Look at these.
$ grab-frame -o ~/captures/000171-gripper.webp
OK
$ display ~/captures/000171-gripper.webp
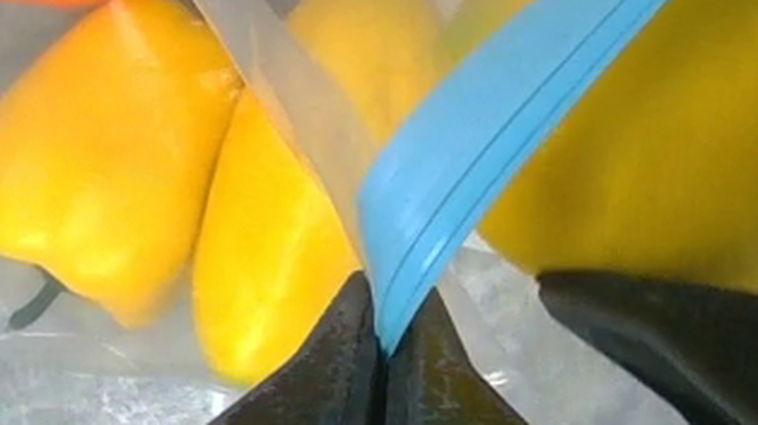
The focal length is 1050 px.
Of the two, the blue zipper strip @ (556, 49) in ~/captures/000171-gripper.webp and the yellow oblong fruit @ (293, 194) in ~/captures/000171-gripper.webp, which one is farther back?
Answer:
yellow oblong fruit
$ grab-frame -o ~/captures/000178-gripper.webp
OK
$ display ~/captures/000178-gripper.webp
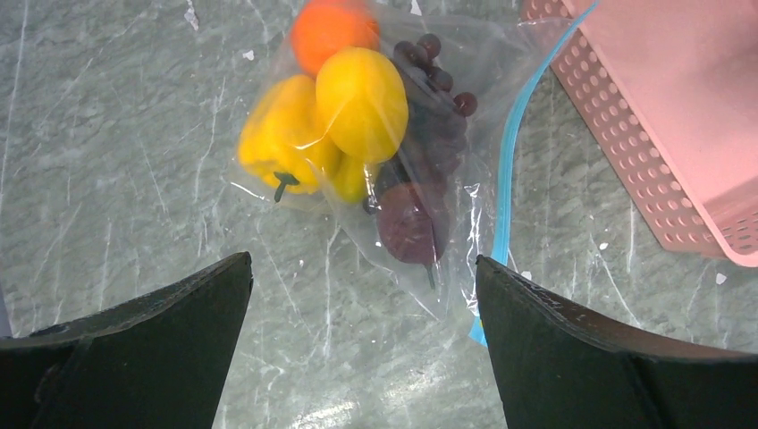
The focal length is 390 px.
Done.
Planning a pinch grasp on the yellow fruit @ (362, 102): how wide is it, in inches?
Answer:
2.6
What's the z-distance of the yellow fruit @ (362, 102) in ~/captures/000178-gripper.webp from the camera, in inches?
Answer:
10.3
